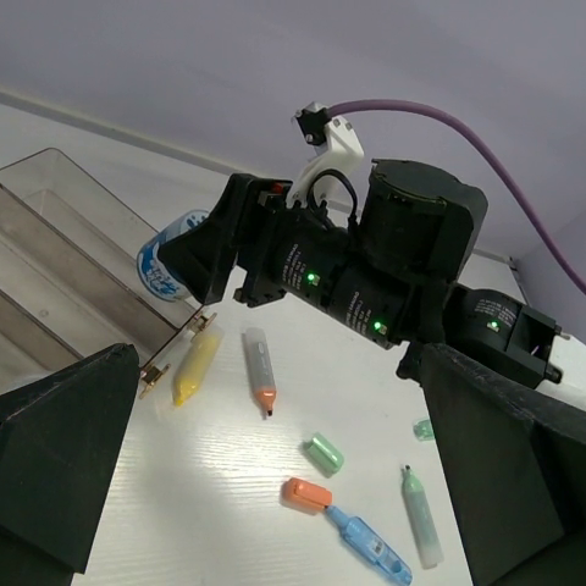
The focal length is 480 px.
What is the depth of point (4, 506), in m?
0.083
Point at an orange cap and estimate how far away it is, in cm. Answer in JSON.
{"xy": [302, 493], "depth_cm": 45.7}
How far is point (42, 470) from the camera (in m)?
0.095
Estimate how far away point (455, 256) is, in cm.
27.8
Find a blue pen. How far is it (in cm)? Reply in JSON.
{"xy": [359, 536], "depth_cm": 46.6}
